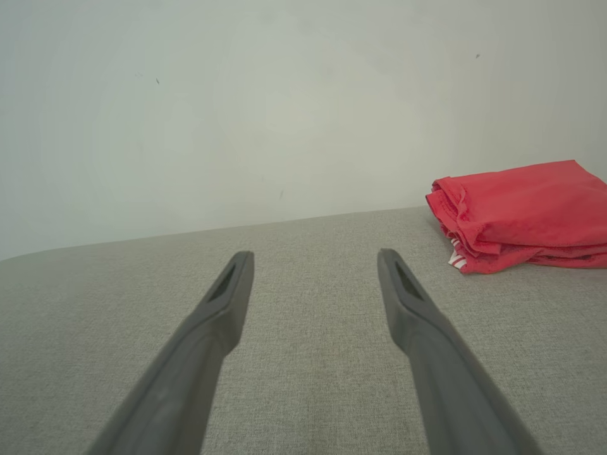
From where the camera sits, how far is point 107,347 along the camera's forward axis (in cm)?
26.8

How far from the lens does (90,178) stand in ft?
2.31

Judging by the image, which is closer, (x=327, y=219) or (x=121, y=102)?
(x=327, y=219)

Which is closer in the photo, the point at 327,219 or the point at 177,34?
the point at 327,219

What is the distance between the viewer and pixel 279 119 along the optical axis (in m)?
0.61

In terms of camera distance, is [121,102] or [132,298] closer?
[132,298]

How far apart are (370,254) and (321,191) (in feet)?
1.08

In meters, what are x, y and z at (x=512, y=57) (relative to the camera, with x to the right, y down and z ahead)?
(0.358, -0.294, 0.524)

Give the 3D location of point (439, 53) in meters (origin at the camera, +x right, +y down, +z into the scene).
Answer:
(0.234, -0.300, 0.539)

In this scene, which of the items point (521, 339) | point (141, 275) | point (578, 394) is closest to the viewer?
point (578, 394)

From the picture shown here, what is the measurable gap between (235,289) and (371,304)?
20.1 centimetres

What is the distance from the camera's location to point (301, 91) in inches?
23.25

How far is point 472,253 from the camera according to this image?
28.2cm

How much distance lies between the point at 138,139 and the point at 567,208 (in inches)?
28.03

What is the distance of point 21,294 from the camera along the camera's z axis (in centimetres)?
38.3

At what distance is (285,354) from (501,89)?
59.1 cm

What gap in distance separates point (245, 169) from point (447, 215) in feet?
1.42

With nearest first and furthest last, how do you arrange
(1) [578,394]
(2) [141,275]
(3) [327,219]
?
1. (1) [578,394]
2. (2) [141,275]
3. (3) [327,219]

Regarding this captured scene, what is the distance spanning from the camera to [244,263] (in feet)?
0.34

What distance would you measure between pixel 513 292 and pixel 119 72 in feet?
2.38

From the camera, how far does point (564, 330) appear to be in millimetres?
213

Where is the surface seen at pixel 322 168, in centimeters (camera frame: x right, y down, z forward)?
(3.9, -11.9, 63.8)

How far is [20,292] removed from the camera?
0.39 m
